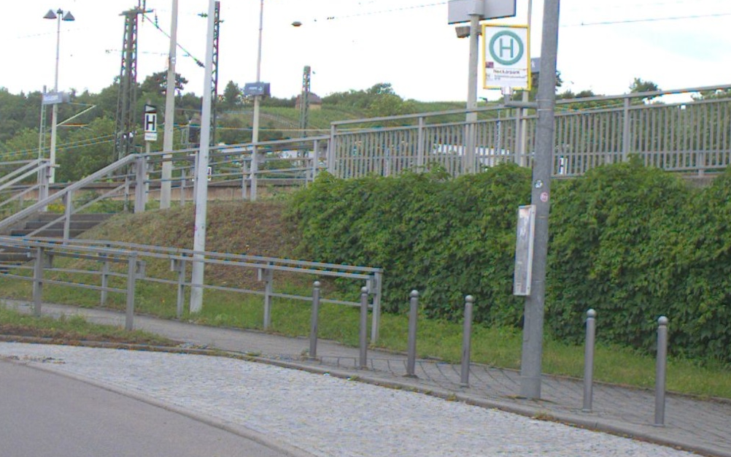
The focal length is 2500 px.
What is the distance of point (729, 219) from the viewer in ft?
105

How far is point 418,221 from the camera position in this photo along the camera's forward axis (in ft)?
123

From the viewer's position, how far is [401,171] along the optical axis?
3911 centimetres

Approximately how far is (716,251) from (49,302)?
36.0 ft

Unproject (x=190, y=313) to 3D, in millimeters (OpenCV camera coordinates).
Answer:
(-2600, 1244, 36917)

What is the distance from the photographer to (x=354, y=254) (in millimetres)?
38536

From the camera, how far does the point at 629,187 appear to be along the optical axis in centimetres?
3385

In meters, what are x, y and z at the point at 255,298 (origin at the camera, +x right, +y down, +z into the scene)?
(-1.66, 1.04, 37.78)

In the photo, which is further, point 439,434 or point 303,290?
point 303,290

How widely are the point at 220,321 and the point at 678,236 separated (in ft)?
23.2

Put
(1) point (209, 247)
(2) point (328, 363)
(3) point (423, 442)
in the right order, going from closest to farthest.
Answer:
(3) point (423, 442) < (2) point (328, 363) < (1) point (209, 247)

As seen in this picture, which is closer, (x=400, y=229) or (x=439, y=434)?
(x=439, y=434)

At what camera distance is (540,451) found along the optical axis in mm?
17586

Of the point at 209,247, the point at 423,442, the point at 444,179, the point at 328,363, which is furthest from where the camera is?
the point at 209,247

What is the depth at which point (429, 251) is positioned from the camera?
123ft

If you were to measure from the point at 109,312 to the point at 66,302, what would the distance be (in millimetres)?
1903

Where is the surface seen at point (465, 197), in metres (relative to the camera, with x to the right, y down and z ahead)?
(1.46, -0.45, 36.77)

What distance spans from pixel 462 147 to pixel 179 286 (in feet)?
16.2

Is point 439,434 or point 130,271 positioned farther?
point 130,271

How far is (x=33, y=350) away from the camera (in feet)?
95.4

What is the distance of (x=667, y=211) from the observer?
3334cm

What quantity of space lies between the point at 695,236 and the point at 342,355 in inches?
232

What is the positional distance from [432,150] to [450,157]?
21.1 inches
